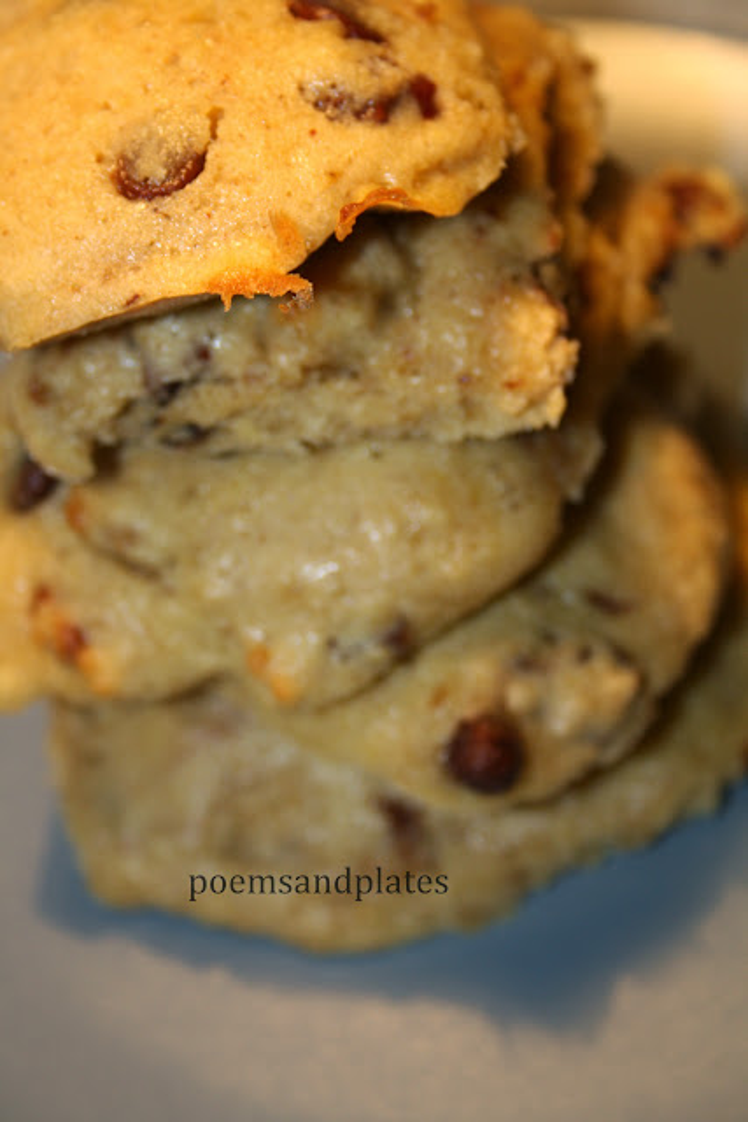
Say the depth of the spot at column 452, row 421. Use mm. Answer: 213 mm
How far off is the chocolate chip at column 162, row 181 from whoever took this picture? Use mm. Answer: 191 mm
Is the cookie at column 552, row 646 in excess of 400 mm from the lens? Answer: nope
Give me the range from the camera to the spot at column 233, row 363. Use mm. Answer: 208 mm
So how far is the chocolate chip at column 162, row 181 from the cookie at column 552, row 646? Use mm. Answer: 73 mm
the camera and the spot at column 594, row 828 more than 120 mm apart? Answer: yep
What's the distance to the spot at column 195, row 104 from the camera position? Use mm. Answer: 193 mm
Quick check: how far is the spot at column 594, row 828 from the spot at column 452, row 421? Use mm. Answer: 60 mm
